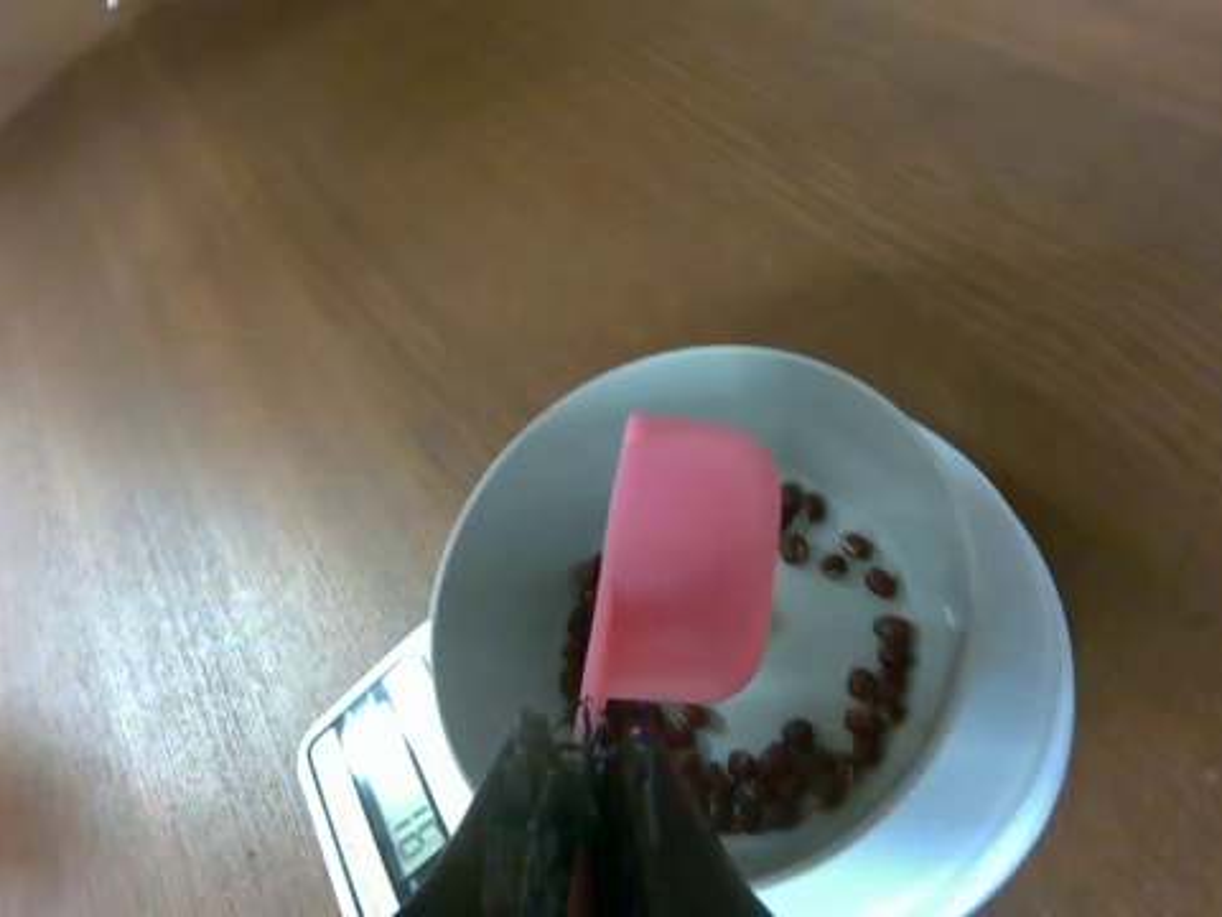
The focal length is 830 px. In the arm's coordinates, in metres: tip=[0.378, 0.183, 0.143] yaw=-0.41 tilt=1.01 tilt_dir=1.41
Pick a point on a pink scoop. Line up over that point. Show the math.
Pink scoop: at (691, 543)
Going straight down, the gripper lands at: (813, 869)
Gap right in the image ≈ 0.013 m (measured parallel to the ground, though from here the point appears left of the landing spot)
Gap up in the image ≈ 0.026 m
Image right, in the arm's axes = (cos(yaw), sin(yaw)) = (cos(-0.41), sin(-0.41)) = (0.917, -0.399)
Image up, in the arm's axes = (-sin(yaw), cos(yaw)) = (0.399, 0.917)
Move = gap right × image right + gap up × image up = 0.013 × (0.917, -0.399) + 0.026 × (0.399, 0.917) = (0.022, 0.019) m
New position = tip + move = (0.378, 0.183) + (0.022, 0.019) = (0.400, 0.202) m
Distance to move = √(0.022² + 0.019²) = 0.029 m
Lined up before the move (within 0.02 m)? 0.029 ≥ 0.02, so no
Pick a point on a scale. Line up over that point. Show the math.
Scale: at (945, 849)
Going straight down, the gripper lands at: (813, 869)
Gap right in the image ≈ 0.035 m
Gap up in the image ≈ 0.001 m
Image right, in the arm's axes = (cos(yaw), sin(yaw)) = (cos(-0.41), sin(-0.41)) = (0.917, -0.399)
Image up, in the arm's axes = (-sin(yaw), cos(yaw)) = (0.399, 0.917)
Move = gap right × image right + gap up × image up = 0.035 × (0.917, -0.399) + 0.001 × (0.399, 0.917) = (0.032, -0.013) m
New position = tip + move = (0.378, 0.183) + (0.032, -0.013) = (0.410, 0.170) m
Distance to move = √(0.032² + (-0.013)²) = 0.035 m
Lined up before the move (within 0.02 m)? 0.035 ≥ 0.02, so no
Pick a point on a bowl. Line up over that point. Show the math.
Bowl: at (849, 447)
Going straight down, the gripper lands at: (813, 869)
Gap right in the image ≈ 0.030 m
Gap up in the image ≈ 0.085 m
Image right, in the arm's axes = (cos(yaw), sin(yaw)) = (cos(-0.41), sin(-0.41)) = (0.917, -0.399)
Image up, in the arm's axes = (-sin(yaw), cos(yaw)) = (0.399, 0.917)
Move = gap right × image right + gap up × image up = 0.030 × (0.917, -0.399) + 0.085 × (0.399, 0.917) = (0.061, 0.066) m
New position = tip + move = (0.378, 0.183) + (0.061, 0.066) = (0.439, 0.249) m
Distance to move = √(0.061² + 0.066²) = 0.090 m
Lined up before the move (within 0.02 m)? 0.090 ≥ 0.02, so no
